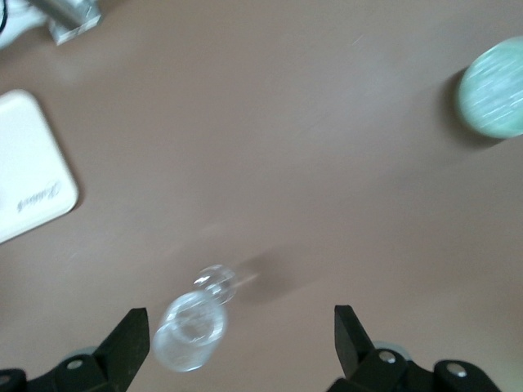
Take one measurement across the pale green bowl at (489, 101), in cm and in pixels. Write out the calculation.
Actual size ≈ 12.8 cm
Edge pixels: (489, 50), (489, 135)
Apparent size = 135 - 50 = 85 px
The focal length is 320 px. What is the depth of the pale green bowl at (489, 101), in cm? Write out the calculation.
Depth = focal length · actual size / apparent size = 320 · 12.8 / 85 = 48.2 cm
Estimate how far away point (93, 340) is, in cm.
56.8
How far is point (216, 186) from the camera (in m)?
0.54
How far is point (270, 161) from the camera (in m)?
0.53
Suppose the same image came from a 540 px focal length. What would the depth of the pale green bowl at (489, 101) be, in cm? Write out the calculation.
Depth = focal length · actual size / apparent size = 540 · 12.8 / 85 = 81.3 cm
